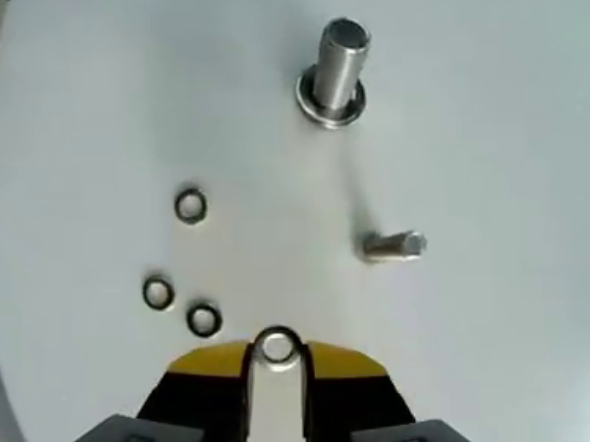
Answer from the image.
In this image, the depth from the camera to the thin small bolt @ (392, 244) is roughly 0.126 metres.
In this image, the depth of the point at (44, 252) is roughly 0.163 metres.
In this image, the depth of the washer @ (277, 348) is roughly 0.133 metres.
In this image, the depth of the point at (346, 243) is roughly 0.170 metres.
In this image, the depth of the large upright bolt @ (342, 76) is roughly 0.129 metres.
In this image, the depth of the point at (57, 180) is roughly 0.168 metres.
